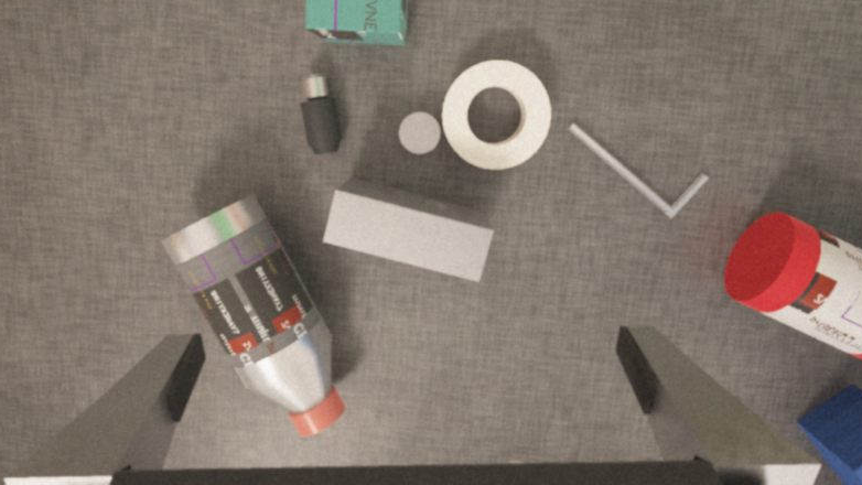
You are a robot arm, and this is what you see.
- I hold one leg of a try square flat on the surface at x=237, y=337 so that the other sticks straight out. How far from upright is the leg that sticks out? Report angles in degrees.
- 18 degrees
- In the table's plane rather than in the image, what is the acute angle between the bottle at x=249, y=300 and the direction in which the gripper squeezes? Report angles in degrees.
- 64 degrees
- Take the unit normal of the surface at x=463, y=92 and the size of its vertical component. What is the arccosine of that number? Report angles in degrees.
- 0 degrees
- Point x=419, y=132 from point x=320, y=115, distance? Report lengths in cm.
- 5.7 cm
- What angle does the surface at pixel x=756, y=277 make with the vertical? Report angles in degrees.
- 0 degrees
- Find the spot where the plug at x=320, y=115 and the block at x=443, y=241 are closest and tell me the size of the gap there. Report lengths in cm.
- 1.7 cm
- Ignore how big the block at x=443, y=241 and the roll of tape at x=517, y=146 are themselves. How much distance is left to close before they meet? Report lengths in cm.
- 2.6 cm
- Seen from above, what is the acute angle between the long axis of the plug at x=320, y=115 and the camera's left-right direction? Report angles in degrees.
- 82 degrees
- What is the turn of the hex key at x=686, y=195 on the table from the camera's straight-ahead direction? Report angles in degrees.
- 51 degrees
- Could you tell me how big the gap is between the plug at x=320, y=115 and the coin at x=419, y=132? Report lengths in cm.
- 3.3 cm
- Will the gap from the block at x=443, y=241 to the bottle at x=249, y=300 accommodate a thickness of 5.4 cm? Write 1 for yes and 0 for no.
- 0
